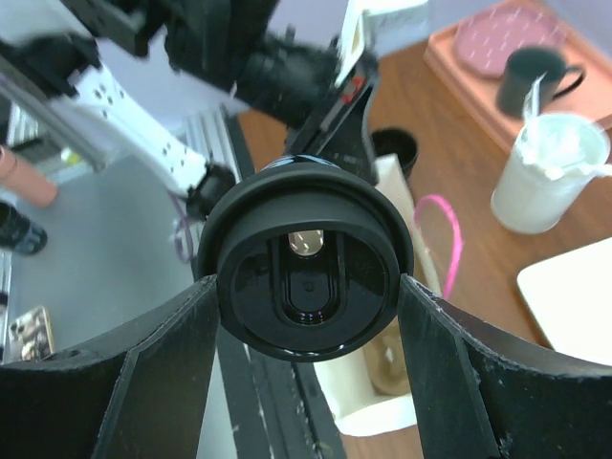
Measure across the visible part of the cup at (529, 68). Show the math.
True span: about 10.0 cm
Opposite edges: (518, 50), (549, 102)
Apparent span = sqrt((549 - 518)^2 + (102 - 50)^2) = 61 px
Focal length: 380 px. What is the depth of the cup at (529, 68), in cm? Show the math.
Depth = focal length * true span / apparent span = 380 * 10.0 / 61 = 62.3 cm
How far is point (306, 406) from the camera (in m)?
0.551
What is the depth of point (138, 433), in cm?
7.2
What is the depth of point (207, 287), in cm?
12.6
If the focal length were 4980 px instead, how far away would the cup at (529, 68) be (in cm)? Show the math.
Depth = focal length * true span / apparent span = 4980 * 10.0 / 61 = 816.4 cm
